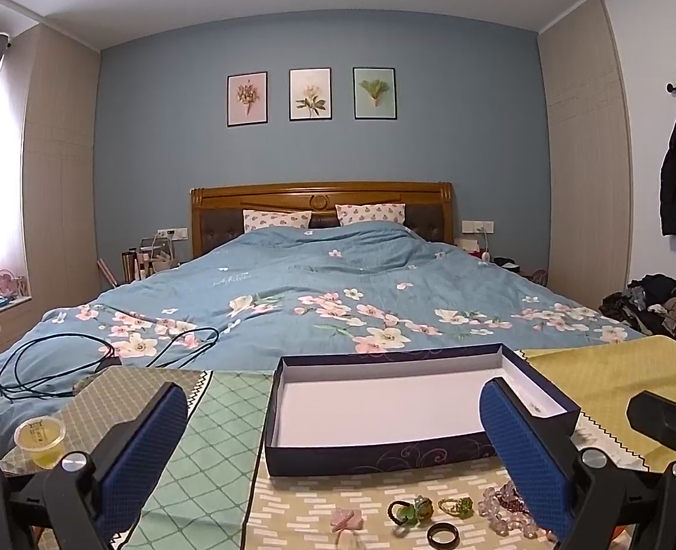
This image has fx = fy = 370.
From the camera's point of view, is the blue floral quilt at (330, 289) more than 0.5m away? (yes/no) yes
Does pixel (492, 84) appear deeper in the image than pixel (415, 311)? (yes/no) yes
What is the distance between the camera and pixel (405, 479)? Give it in meters. Leave out the unit. 0.26
